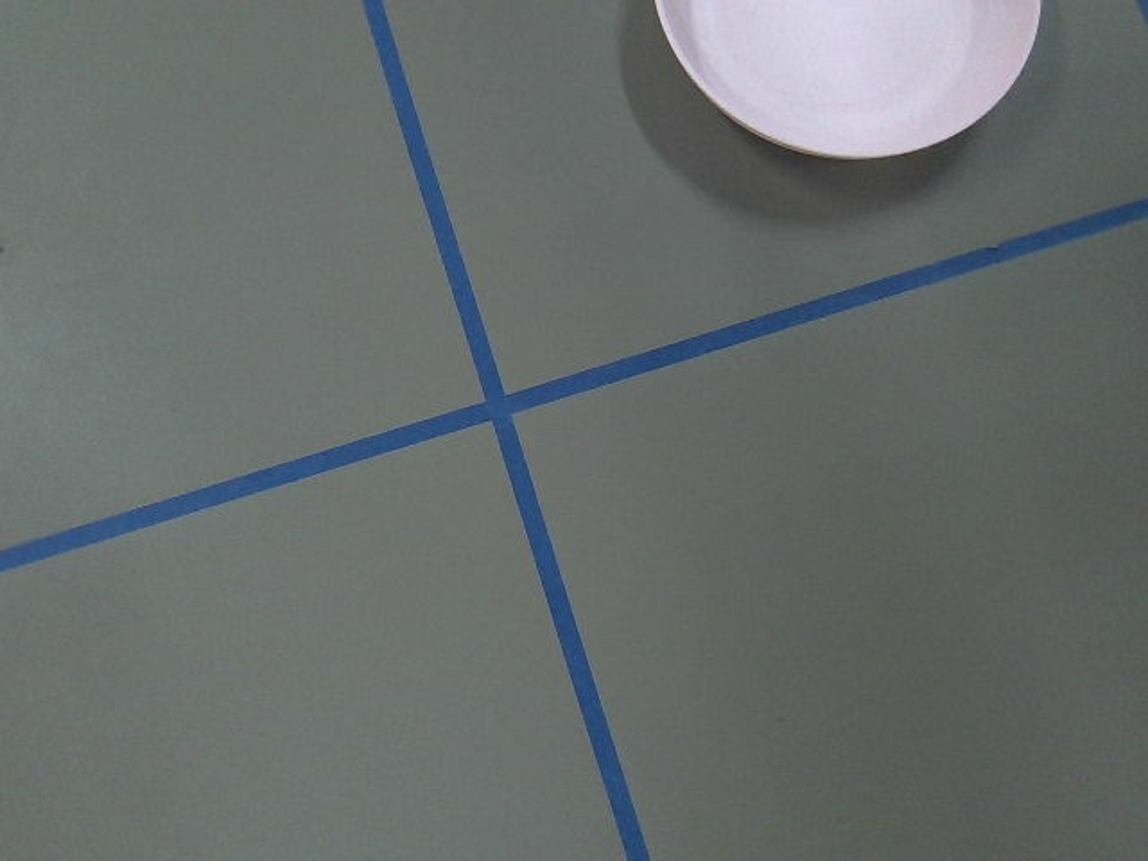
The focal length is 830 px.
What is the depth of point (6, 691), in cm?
39.3
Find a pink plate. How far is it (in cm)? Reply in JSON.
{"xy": [843, 79], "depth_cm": 43.9}
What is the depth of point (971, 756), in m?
0.398
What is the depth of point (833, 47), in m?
0.442
